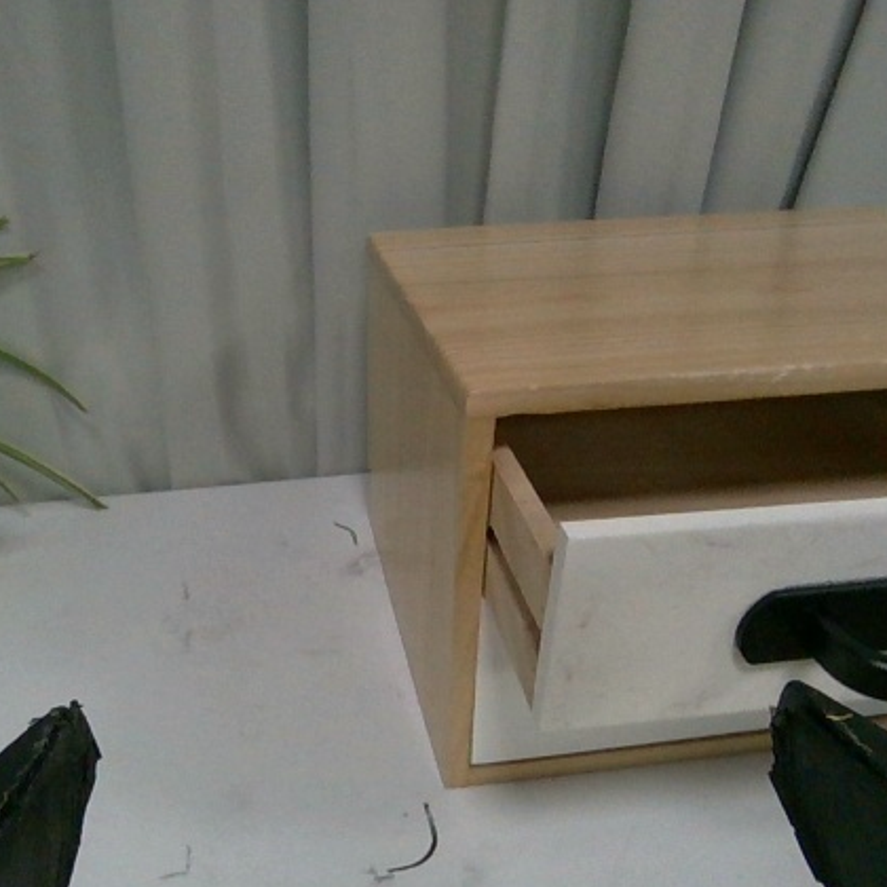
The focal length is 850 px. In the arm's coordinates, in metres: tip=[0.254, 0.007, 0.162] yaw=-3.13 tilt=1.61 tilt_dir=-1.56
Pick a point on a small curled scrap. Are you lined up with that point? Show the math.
Small curled scrap: at (433, 843)
Where the gripper would land if lowered straight down: below the picture
Offset right in the picture ≈ 0.043 m
Offset up in the picture ≈ 0.185 m
Picture right, in the arm's axes = (cos(yaw), sin(yaw)) = (cos(-3.13), sin(-3.13)) = (-1.000, -0.012)
Picture up, in the arm's axes = (-sin(yaw), cos(yaw)) = (0.012, -1.000)
Move = offset right · picture right + offset up · picture up = 0.043 · (-1.000, -0.012) + 0.185 · (0.012, -1.000) = (-0.041, -0.186) m
New position = tip + move = (0.254, 0.007) + (-0.041, -0.186) = (0.213, -0.179) m
Length of the move = √((-0.041)² + (-0.186)²) = 0.190 m
Lined up (within 0.02 m)? 0.190 ≥ 0.02, so no
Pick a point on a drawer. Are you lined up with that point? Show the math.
Drawer: at (670, 609)
Where the gripper would land if lowered straight down: below the picture
Offset right in the picture ≈ 0.096 m
Offset up in the picture ≈ 0.131 m
Picture right, in the arm's axes = (cos(yaw), sin(yaw)) = (cos(-3.13), sin(-3.13)) = (-1.000, -0.012)
Picture up, in the arm's axes = (-sin(yaw), cos(yaw)) = (0.012, -1.000)
Move = offset right · picture right + offset up · picture up = 0.096 · (-1.000, -0.012) + 0.131 · (0.012, -1.000) = (-0.094, -0.132) m
New position = tip + move = (0.254, 0.007) + (-0.094, -0.132) = (0.160, -0.125) m
Length of the move = √((-0.094)² + (-0.132)²) = 0.162 m
Lined up (within 0.02 m)? 0.162 ≥ 0.02, so no
